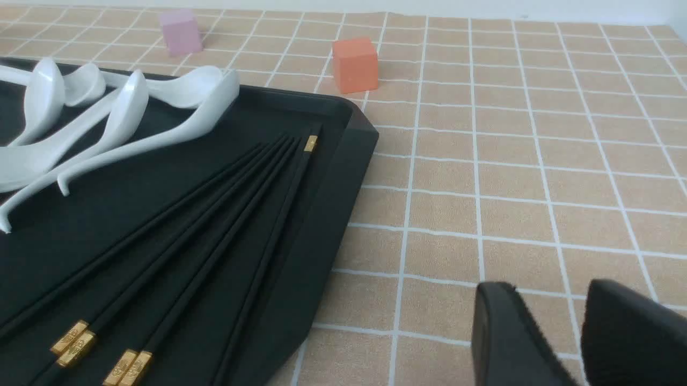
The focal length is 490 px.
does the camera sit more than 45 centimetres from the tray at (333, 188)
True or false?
False
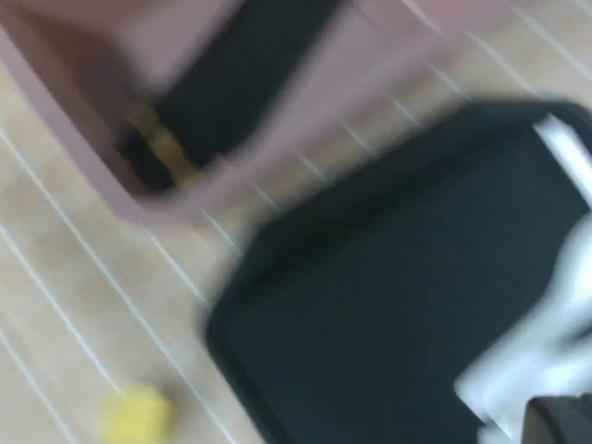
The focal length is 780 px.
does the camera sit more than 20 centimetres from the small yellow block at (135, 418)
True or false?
True
